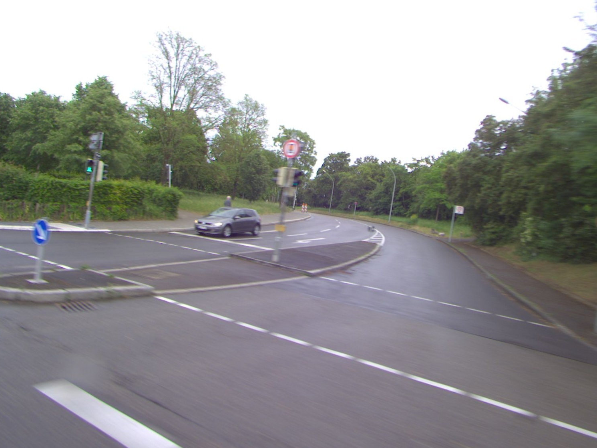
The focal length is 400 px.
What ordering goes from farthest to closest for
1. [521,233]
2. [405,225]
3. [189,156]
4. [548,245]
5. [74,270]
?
[405,225] → [189,156] → [521,233] → [548,245] → [74,270]

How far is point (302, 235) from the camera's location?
2599 cm

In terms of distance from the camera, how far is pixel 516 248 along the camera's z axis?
24.3 meters

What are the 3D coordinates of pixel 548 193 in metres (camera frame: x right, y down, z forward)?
(13.28, -1.56, 20.44)

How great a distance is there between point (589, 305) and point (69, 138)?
2503cm

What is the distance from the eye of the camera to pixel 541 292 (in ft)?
43.0

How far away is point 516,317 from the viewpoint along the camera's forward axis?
942 centimetres

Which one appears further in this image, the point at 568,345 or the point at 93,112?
the point at 93,112

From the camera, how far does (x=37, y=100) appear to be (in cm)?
2844

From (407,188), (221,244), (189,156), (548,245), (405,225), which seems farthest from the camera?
(407,188)

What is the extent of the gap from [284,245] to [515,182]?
15.8m

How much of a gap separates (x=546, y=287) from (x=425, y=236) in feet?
82.2

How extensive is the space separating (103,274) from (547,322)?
34.4ft

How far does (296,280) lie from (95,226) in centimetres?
1255

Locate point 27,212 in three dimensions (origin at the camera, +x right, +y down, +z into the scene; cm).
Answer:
(-1259, -47, 1902)

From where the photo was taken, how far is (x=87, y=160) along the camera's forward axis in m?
21.7

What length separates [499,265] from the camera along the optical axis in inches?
789

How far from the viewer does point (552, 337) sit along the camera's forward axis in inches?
313

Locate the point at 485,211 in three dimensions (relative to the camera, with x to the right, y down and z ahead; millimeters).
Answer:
(14818, -962, 30651)

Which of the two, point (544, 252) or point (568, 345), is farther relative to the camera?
point (544, 252)

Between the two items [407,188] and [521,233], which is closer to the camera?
[521,233]

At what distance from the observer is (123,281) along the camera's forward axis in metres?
7.85

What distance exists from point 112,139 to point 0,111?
44.4 ft
